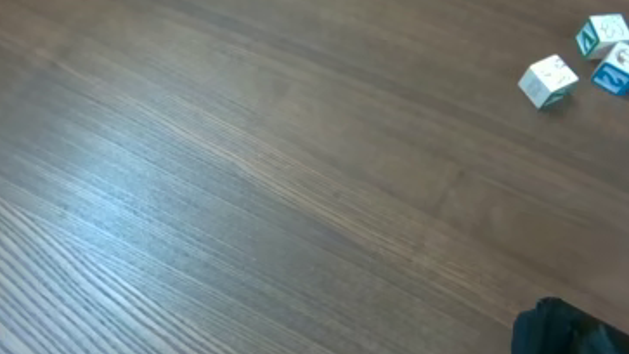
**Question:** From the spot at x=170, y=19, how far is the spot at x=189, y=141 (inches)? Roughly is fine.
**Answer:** About 6 in.

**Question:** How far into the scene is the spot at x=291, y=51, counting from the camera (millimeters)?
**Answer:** About 531 mm.

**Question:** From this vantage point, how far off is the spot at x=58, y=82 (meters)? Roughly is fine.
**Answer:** About 0.50 m.

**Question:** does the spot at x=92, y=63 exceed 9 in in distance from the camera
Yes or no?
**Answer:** Yes.

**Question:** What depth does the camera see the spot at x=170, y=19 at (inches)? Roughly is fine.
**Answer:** About 21 in.

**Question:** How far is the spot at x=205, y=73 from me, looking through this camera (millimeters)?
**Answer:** About 512 mm.

